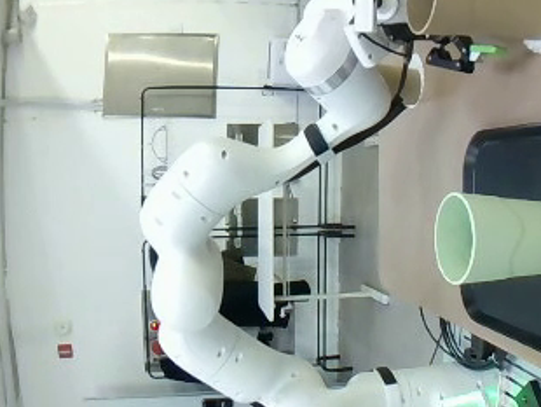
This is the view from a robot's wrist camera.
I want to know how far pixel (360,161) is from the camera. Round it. 404 cm
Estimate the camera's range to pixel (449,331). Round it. 115 cm
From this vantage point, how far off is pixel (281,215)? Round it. 437 cm
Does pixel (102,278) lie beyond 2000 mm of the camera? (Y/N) Y
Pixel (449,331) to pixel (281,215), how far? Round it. 324 cm
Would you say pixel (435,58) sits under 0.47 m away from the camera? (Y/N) N
